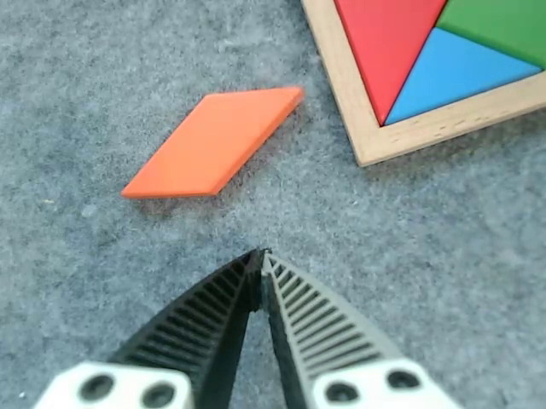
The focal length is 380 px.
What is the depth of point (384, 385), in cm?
7.2
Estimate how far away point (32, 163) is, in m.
0.155
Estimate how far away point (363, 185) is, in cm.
13.1
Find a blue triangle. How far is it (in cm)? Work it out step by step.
Location: (455, 68)
Edges: (439, 29), (463, 98)
Apparent size = √((463 - 439)² + (98 - 29)²) = 73 px
Real size ≈ 2.3 cm
Depth = focal length · real size / apparent size = 380 · 2.3 / 73 = 12.0 cm
